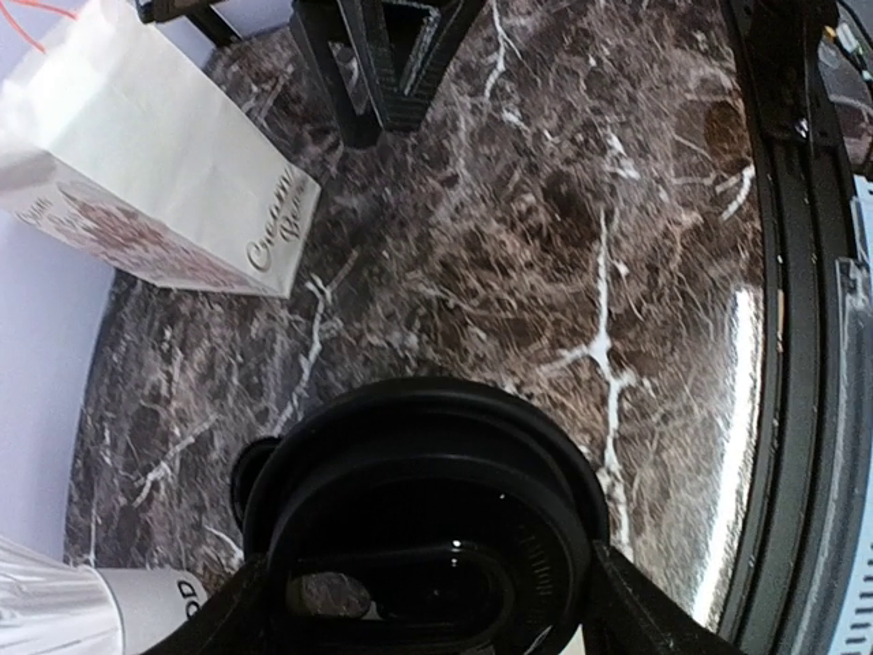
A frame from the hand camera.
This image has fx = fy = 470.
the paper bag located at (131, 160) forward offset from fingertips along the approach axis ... 193 mm.
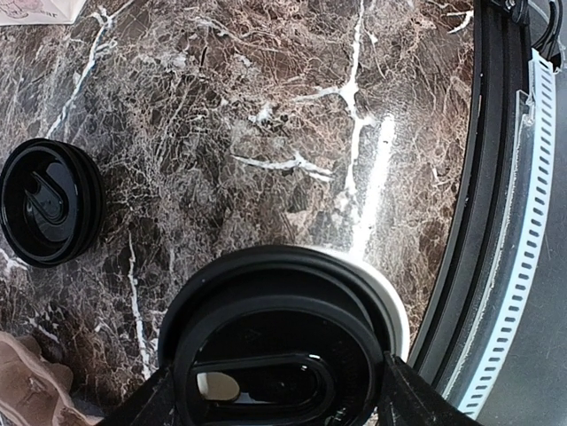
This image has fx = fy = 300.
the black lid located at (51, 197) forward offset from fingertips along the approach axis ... 103 mm.
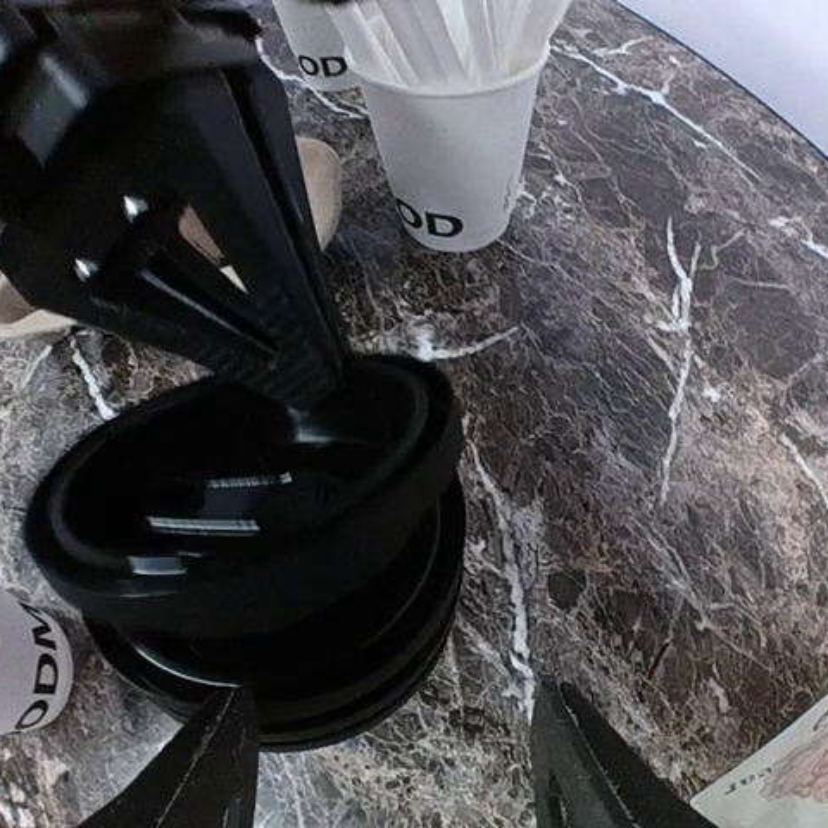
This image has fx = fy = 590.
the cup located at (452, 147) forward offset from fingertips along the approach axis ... 196 mm.
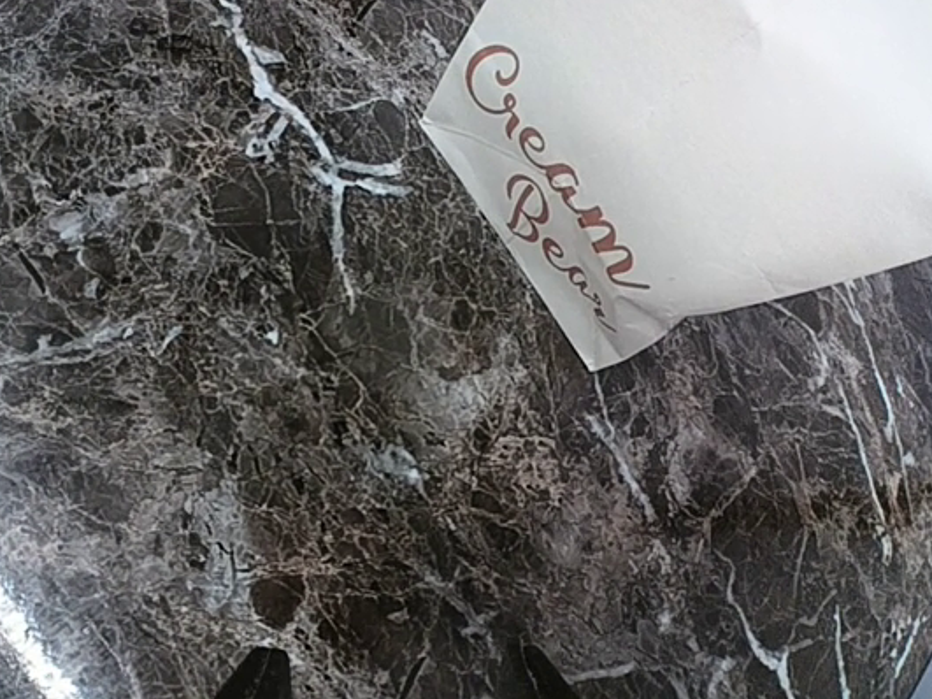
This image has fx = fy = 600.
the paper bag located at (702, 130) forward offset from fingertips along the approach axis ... 59 mm.
